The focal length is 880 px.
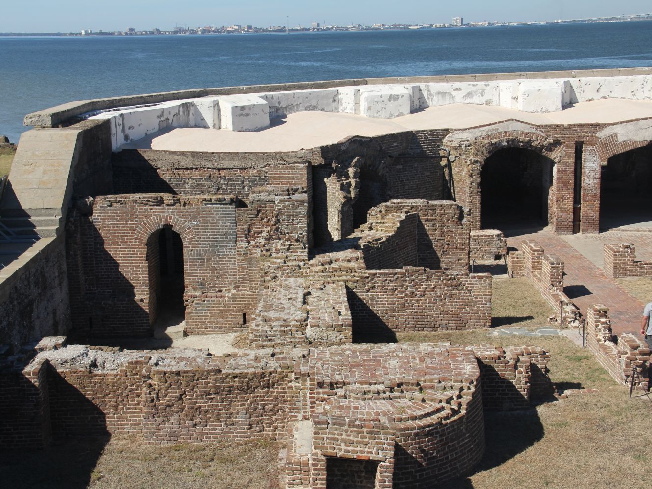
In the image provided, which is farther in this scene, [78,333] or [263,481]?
[78,333]

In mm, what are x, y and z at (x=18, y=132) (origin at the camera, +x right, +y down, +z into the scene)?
(-19328, -7064, 55497)

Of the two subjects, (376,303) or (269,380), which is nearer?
(269,380)

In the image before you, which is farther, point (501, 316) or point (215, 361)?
point (501, 316)

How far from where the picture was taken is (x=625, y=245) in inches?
739

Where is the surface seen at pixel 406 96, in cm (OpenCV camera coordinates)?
(236, -435, 2581)

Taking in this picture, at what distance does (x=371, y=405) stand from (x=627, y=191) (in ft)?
69.9

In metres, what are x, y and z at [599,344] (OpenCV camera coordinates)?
(4.34, 1.59, 13.97)

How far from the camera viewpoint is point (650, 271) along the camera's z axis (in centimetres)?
1871

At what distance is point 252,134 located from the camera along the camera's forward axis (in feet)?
74.0

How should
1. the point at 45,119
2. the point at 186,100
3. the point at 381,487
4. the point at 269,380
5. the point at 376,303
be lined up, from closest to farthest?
the point at 381,487 < the point at 269,380 < the point at 376,303 < the point at 45,119 < the point at 186,100

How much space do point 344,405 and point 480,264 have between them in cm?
1075

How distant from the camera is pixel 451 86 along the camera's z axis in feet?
88.6

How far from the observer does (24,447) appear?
456 inches

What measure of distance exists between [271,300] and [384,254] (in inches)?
153

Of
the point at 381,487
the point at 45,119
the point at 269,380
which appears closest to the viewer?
the point at 381,487

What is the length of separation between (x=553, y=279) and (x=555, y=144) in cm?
675

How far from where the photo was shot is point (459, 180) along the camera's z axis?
2288cm

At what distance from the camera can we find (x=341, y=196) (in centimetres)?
1947

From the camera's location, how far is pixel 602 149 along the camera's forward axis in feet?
75.8

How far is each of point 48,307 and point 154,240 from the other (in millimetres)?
2523

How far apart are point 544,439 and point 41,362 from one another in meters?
6.62

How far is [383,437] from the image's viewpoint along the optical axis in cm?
964
